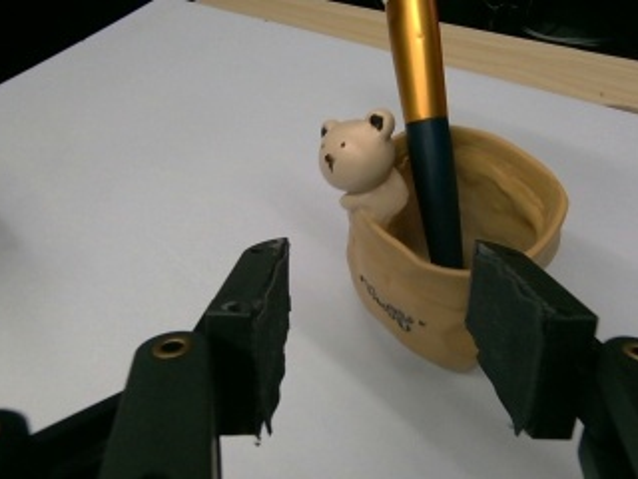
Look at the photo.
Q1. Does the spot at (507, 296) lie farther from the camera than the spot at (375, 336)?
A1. no

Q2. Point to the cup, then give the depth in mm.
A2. (453, 274), 134 millimetres

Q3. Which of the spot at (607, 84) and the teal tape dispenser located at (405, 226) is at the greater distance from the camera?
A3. There isn't a teal tape dispenser in this view.

